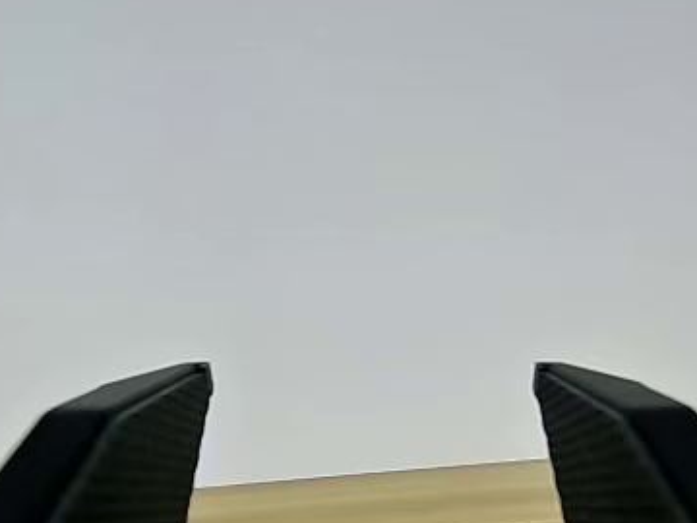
Input: Can you tell if the point at (x=587, y=390) is more than 20 cm away from the camera? True or false?
Output: false
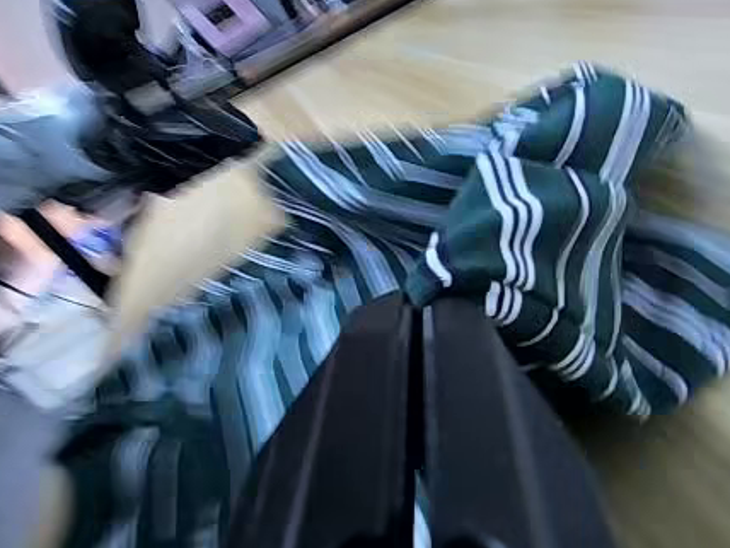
Input: Can you tell if the point at (x=139, y=156) is more than 20 cm away from the camera? True or false?
Output: true
